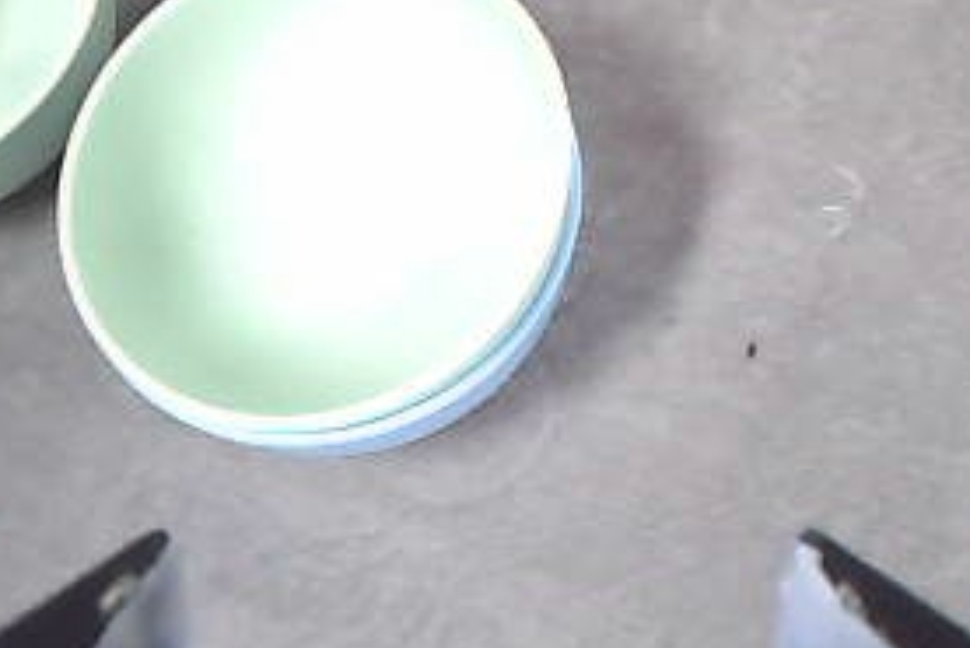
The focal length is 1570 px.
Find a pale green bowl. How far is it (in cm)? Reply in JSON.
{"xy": [323, 159], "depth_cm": 46.1}
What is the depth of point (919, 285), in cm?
42.7
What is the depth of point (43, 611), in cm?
11.1
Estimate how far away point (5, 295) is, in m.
0.479
